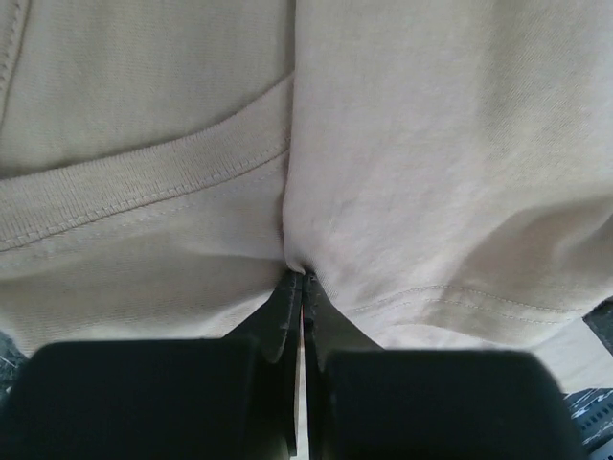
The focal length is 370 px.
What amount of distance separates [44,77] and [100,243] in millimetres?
46

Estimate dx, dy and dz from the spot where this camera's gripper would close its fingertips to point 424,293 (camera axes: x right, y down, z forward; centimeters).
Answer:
(5.7, 0.9, 2.7)

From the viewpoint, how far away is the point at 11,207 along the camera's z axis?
0.097 metres

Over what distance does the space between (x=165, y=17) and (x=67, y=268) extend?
0.075 m

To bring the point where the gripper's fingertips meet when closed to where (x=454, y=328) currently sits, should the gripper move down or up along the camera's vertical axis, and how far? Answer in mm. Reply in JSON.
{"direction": "down", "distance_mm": 29}

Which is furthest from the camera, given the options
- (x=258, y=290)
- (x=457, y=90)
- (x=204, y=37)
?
(x=258, y=290)

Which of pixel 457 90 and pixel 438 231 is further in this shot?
pixel 438 231

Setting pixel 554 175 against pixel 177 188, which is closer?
pixel 177 188

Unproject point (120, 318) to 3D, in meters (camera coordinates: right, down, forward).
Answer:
(-0.061, 0.028, 0.121)

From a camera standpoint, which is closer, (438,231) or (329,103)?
(329,103)

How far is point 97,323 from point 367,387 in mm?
112

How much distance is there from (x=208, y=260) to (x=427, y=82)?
92 millimetres

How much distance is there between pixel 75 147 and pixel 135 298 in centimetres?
5.0

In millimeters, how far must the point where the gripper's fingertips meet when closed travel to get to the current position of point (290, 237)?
26

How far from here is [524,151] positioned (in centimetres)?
13.6

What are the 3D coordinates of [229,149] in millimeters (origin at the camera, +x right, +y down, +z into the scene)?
(-24, -25, 113)

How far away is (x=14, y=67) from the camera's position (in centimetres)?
8.6

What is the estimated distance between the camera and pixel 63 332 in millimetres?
111

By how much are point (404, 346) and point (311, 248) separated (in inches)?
3.80

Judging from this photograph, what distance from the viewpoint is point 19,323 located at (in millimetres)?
106

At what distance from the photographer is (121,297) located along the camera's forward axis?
0.120 meters

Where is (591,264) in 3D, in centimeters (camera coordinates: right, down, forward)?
(12.0, 1.3, 15.6)

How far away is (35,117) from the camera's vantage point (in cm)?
9.3

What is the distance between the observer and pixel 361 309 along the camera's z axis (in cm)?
16.7

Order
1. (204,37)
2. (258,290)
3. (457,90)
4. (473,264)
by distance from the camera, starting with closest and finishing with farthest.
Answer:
(204,37)
(457,90)
(258,290)
(473,264)

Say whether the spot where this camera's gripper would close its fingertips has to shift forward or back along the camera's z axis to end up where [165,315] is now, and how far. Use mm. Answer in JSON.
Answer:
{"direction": "back", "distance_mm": 20}

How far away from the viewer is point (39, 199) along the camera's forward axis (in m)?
0.100
